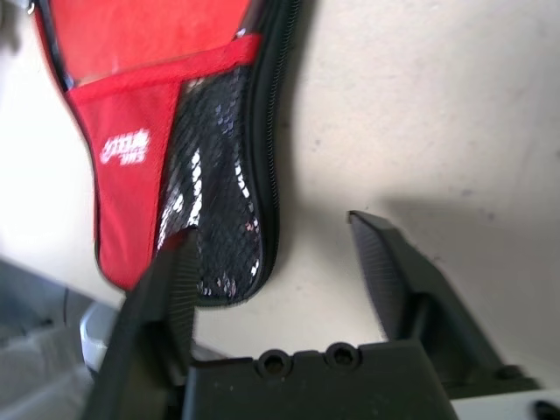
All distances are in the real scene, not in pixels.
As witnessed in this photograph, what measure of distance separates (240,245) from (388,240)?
9.2 cm

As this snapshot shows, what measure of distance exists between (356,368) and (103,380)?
0.161 ft

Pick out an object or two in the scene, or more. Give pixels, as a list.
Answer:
- glossy black mesh pocket (214, 175)

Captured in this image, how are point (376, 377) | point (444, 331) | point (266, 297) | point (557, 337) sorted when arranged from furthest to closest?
point (266, 297)
point (557, 337)
point (444, 331)
point (376, 377)

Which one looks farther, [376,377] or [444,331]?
[444,331]

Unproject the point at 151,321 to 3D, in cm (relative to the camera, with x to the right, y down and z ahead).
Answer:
(-2.9, 2.6, 8.0)

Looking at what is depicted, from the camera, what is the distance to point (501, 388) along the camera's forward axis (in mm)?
63

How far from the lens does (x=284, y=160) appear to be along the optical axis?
0.186 meters

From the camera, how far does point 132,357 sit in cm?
7.1

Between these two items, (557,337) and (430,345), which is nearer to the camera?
(430,345)

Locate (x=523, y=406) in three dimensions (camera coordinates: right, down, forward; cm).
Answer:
(4.5, 3.5, 6.1)

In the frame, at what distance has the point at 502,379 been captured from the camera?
66 mm

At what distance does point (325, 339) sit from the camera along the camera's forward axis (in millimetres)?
196

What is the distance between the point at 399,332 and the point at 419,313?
10 millimetres

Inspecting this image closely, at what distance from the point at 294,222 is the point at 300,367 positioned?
13.0cm

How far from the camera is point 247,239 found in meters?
0.180

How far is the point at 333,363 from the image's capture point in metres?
0.063

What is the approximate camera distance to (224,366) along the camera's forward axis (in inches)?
2.53
